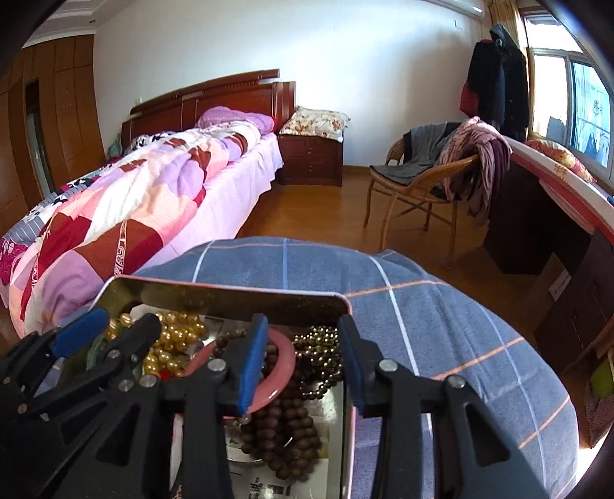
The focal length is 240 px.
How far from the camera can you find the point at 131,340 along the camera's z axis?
89 millimetres

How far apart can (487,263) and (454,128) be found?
0.817 m

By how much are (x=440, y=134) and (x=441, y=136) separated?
17mm

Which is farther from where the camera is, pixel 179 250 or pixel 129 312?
pixel 179 250

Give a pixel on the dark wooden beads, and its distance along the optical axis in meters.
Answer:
(283, 430), 0.103 meters

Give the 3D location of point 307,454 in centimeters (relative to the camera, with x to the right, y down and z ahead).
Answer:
(0.5, 10.3, 9.5)

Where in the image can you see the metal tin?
(230, 296)

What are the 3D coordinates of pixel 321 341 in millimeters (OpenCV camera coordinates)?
(13, 49, 141)

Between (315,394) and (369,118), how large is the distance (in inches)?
89.89

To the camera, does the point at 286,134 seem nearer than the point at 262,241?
No

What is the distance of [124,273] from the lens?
422 mm

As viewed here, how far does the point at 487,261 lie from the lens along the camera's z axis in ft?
3.640

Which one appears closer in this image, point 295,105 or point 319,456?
point 319,456

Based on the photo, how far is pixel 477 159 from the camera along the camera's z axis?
2.010ft

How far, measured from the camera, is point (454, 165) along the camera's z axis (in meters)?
0.664

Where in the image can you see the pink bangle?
(281, 368)

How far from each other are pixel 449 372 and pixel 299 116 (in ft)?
6.594

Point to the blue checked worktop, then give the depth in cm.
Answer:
[441, 326], 16.2 cm

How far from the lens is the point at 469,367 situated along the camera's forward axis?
5.14 inches

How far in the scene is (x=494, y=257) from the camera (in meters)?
1.097

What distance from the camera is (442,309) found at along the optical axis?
17.5 cm

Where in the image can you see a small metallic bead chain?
(322,353)
